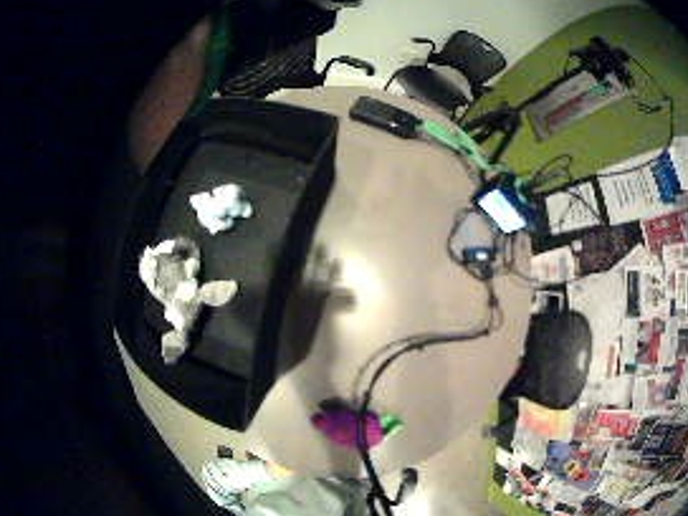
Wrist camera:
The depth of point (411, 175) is 389 millimeters.
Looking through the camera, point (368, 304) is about 332 millimeters away.
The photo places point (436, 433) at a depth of 282 millimeters.
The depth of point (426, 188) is 385 millimeters.
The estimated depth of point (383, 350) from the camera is 314 millimeters.
